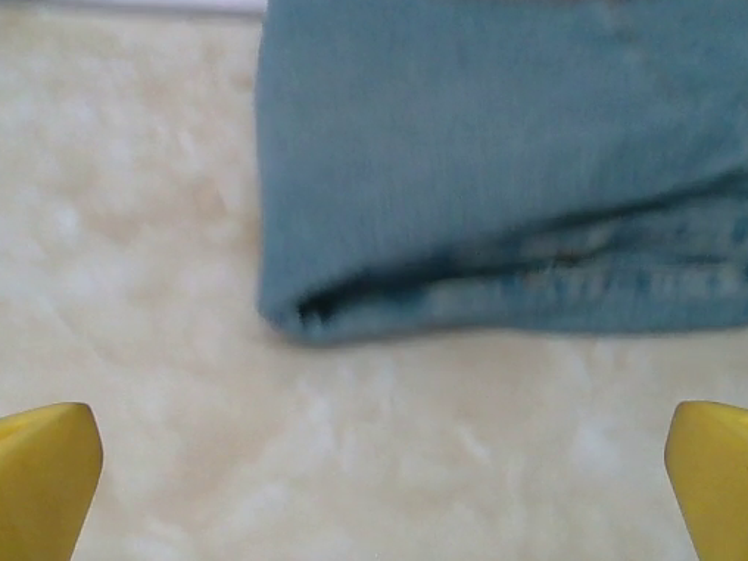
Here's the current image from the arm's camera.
[request] Compute the lateral displacement of the cloth at <595, 164> from the center of the fingertips.
[reply] Right: 9.4 cm
[request] how far ahead of the gripper tips is the cloth at <595, 164> along its axis
[reply] 16.8 cm
